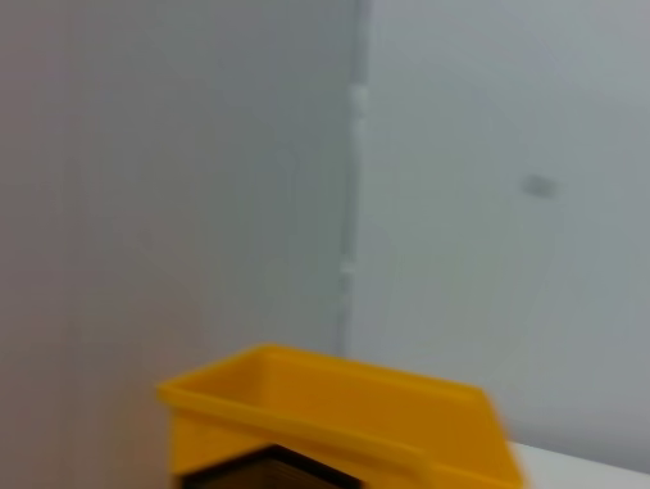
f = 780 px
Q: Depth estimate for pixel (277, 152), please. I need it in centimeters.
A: Approximately 70 centimeters
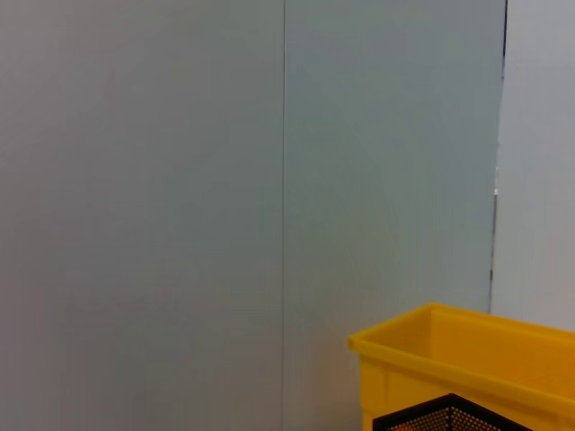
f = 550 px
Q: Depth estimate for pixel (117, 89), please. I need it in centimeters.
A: Approximately 34 centimeters
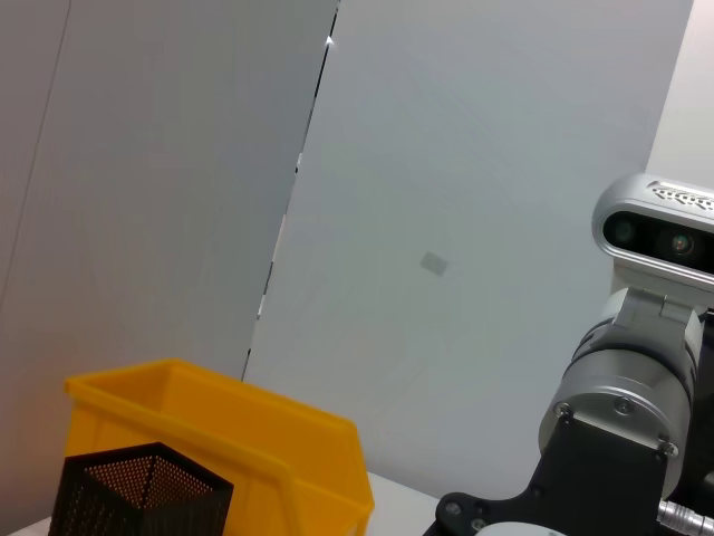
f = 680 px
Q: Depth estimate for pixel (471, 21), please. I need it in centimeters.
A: Approximately 80 centimeters
